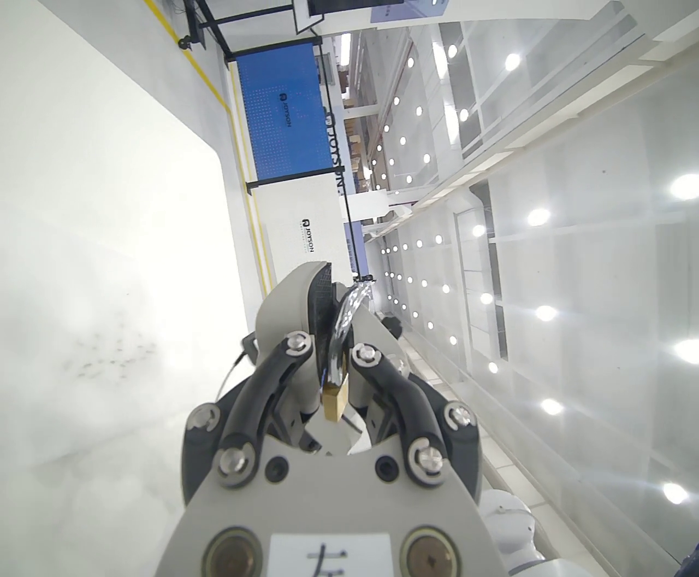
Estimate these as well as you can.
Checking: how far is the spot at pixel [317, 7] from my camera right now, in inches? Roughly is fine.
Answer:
Roughly 78 in.
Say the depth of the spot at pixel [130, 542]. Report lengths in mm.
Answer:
Looks like 248 mm.
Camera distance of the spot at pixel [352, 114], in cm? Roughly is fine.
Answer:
About 868 cm.
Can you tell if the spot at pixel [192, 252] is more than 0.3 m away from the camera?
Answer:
Yes.
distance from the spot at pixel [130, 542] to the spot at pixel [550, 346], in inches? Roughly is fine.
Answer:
Estimated: 321 in.
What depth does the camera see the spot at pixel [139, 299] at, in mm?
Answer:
Roughly 317 mm.
